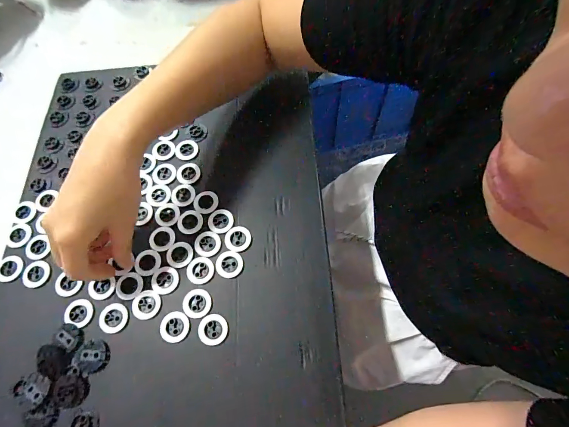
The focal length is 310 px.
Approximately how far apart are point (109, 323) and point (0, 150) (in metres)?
0.281

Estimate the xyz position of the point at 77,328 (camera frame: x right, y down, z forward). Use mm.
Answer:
(-206, 114, 313)

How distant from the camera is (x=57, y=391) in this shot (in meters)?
0.288

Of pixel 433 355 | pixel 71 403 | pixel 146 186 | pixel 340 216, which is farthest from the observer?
pixel 340 216

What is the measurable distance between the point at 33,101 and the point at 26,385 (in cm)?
36.5

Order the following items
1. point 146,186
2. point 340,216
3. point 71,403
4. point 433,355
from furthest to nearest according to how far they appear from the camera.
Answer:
point 340,216 > point 433,355 > point 146,186 > point 71,403

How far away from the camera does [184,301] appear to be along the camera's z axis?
1.049 ft

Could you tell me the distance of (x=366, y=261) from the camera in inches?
20.17

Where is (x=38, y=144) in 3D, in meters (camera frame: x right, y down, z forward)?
(-0.312, -0.088, 0.399)

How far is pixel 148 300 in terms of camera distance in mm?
322

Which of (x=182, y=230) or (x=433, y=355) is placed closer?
(x=182, y=230)

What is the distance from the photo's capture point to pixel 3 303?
12.89 inches

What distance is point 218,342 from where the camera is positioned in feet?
0.999

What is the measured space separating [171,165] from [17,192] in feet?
0.614

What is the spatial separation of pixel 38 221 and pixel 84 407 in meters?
0.211

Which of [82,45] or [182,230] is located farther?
[82,45]

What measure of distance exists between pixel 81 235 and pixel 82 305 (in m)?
0.104

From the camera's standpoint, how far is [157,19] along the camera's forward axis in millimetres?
520

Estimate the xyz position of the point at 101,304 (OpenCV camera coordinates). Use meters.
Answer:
(-0.188, 0.093, 0.322)

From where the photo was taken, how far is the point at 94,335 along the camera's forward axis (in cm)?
31.0

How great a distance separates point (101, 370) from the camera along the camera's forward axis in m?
0.299

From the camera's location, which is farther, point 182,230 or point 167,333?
point 182,230

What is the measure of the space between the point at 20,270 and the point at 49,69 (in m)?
0.302
